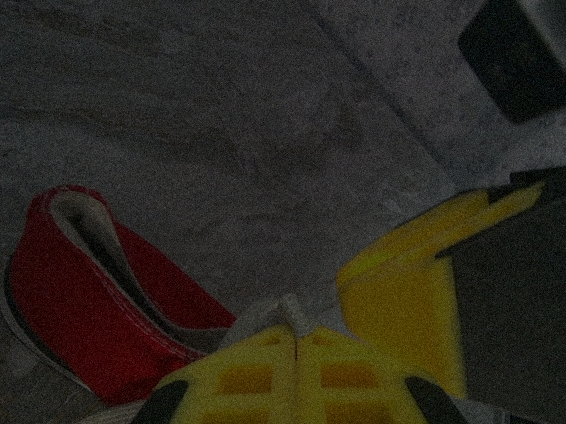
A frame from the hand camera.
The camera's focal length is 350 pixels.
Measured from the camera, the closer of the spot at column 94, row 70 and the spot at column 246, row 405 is the spot at column 246, row 405.
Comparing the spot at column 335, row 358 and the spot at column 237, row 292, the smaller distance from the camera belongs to the spot at column 335, row 358.
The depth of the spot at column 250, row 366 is 7.1 centimetres.
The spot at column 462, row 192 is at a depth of 13.8 centimetres.
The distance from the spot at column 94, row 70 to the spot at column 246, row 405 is 27.7 centimetres.
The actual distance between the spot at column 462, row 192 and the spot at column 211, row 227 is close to 16.5 centimetres.
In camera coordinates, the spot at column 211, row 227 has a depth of 24.6 centimetres.
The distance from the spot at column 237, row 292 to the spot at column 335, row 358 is 16.6 centimetres.
